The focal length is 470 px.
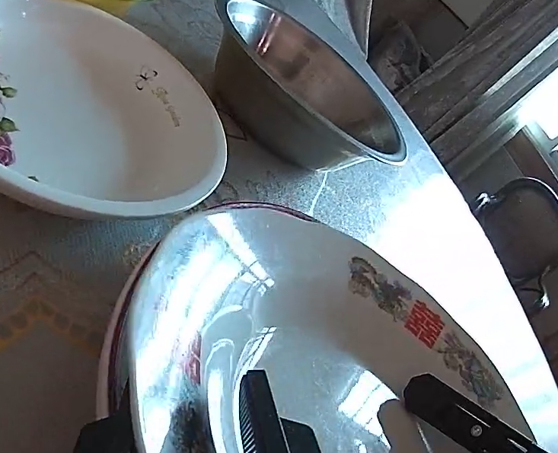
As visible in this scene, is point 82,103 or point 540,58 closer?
point 82,103

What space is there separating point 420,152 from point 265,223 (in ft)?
1.54

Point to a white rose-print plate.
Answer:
(65, 102)

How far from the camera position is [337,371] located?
0.619 feet

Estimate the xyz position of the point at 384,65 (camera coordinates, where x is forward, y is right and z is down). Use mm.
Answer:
(2599, 645, -938)

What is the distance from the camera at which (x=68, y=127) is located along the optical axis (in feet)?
0.62

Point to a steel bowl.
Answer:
(300, 85)

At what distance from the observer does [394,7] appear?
254.1cm

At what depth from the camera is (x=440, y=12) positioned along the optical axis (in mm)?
2580

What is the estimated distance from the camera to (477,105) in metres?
2.27

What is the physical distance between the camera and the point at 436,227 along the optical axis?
1.494 ft

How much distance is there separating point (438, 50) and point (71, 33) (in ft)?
9.17

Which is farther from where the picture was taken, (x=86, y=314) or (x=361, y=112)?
(x=361, y=112)

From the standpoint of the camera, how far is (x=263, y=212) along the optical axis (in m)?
0.18

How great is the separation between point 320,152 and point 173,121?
103 mm

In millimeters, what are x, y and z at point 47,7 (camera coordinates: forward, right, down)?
(199, -113, -116)

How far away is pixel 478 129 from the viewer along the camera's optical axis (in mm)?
2284

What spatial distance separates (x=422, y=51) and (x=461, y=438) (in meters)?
2.71

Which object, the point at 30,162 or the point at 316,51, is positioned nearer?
the point at 30,162
